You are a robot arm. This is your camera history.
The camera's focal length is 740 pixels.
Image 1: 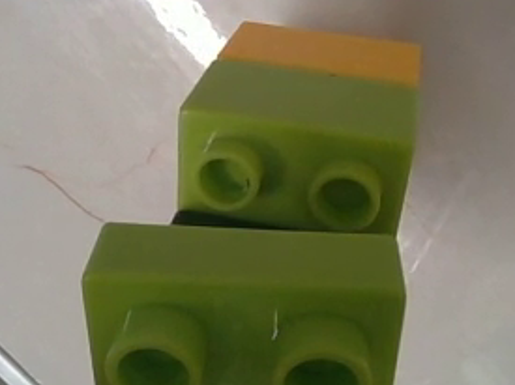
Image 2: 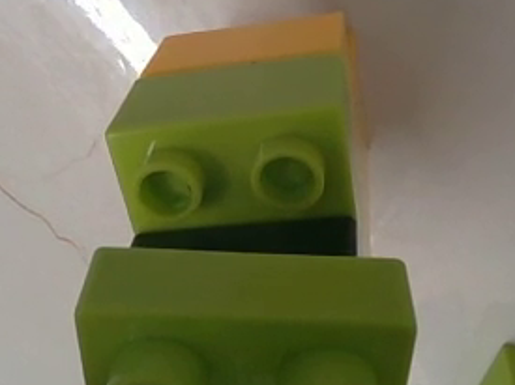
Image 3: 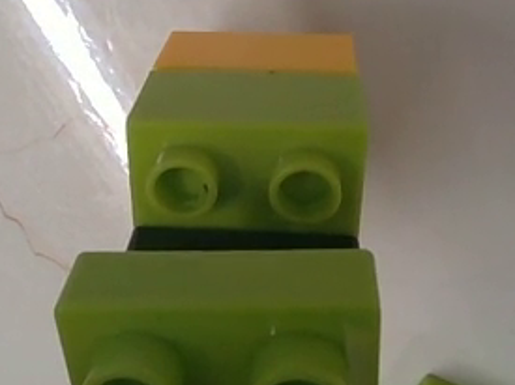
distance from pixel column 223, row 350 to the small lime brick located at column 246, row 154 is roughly 29 millimeters
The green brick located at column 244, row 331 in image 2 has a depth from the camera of 73 millimeters.
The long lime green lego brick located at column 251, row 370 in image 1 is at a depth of 75 millimeters.
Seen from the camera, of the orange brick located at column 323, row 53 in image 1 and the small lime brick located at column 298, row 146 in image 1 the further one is the orange brick.
